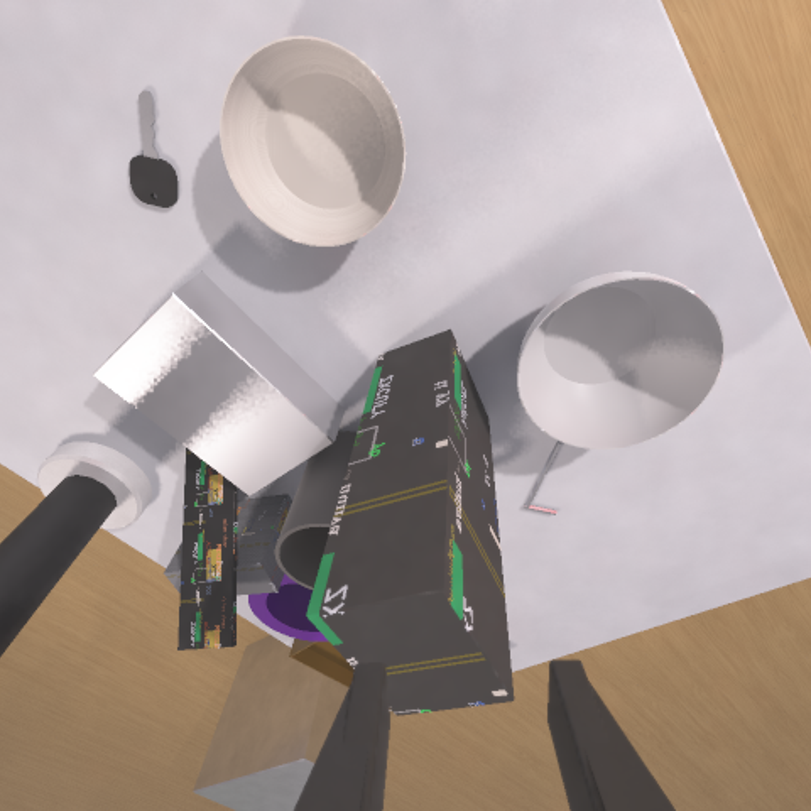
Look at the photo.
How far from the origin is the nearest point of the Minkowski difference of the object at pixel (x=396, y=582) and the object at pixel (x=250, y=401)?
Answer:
Approx. 46 mm.
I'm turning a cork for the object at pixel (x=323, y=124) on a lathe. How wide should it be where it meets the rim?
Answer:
Approx. 92 mm.
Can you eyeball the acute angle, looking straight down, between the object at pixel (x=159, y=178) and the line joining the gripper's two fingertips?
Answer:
Approx. 74 deg.
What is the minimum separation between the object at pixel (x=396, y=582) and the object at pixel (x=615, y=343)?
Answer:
Approx. 31 mm.
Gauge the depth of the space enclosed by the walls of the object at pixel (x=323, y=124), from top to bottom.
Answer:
Approx. 28 mm.
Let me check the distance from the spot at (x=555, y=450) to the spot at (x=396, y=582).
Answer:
Approx. 238 mm.
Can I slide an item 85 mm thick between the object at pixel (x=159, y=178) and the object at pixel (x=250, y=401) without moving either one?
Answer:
No.
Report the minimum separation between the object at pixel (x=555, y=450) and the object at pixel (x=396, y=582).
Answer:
Approx. 57 mm.
